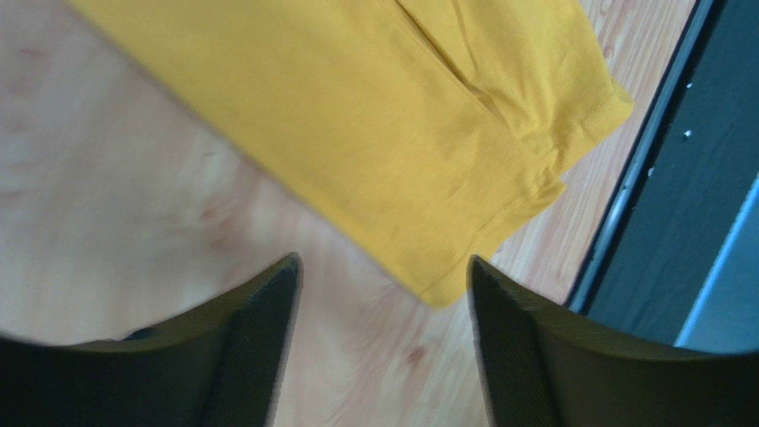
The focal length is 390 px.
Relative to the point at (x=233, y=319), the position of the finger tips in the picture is higher.
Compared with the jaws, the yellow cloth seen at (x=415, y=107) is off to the right.
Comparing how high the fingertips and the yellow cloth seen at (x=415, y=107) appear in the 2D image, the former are lower.
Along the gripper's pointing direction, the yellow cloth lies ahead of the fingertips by 0.124 metres.
